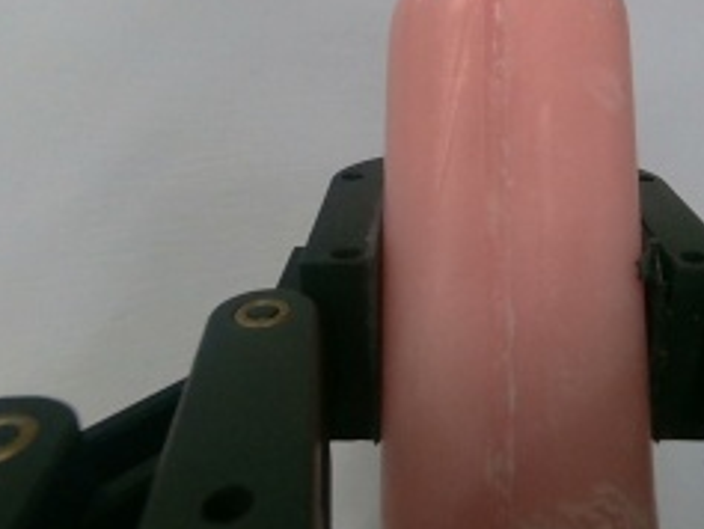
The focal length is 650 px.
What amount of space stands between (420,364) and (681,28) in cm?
14.3

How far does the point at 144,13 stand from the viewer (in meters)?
0.178

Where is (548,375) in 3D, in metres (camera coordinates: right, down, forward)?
(0.020, 0.012, 0.066)

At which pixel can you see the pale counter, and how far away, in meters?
(46, 52), 0.178 meters

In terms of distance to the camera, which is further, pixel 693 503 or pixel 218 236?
pixel 218 236

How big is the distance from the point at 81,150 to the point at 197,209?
34 mm

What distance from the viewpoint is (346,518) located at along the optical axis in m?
0.144

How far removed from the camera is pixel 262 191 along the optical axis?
163 millimetres

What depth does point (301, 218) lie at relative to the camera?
0.160m

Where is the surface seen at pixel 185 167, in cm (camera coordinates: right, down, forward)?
(-4.0, -2.4, 16.7)

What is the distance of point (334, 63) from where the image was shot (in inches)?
6.65

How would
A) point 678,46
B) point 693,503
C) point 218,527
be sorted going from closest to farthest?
point 218,527
point 693,503
point 678,46

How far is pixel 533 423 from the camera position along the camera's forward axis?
65 mm

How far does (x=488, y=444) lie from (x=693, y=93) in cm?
13.5

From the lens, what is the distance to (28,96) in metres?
0.176

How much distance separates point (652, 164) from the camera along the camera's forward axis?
15.4cm

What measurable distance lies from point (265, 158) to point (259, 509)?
12.3 centimetres

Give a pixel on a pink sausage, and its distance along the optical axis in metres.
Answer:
[506, 260], 0.067 metres

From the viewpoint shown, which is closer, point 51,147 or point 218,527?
point 218,527
